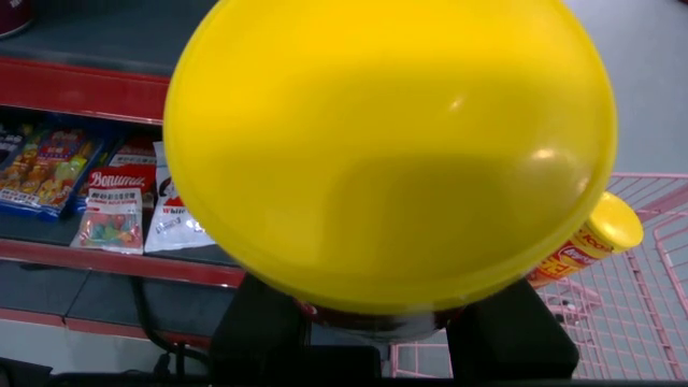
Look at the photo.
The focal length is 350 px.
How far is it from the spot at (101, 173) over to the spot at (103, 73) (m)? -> Straight-line distance, the spot at (101, 173) to the spot at (103, 73): 0.484 m.
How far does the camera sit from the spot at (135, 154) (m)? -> The camera's distance to the spot at (135, 154) comes out to 0.714 m.
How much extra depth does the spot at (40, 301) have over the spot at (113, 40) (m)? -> Compared with the spot at (113, 40), the spot at (40, 301) is farther from the lens by 0.672 m.
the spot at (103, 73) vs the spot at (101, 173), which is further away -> For the spot at (103, 73) versus the spot at (101, 173), the deeper object is the spot at (101, 173).
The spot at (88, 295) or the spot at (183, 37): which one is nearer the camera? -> Measured from the camera, the closer of the spot at (88, 295) and the spot at (183, 37) is the spot at (183, 37).
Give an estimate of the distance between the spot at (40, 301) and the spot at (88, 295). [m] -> Measured in 3D, the distance from the spot at (40, 301) to the spot at (88, 295) is 0.120 m.
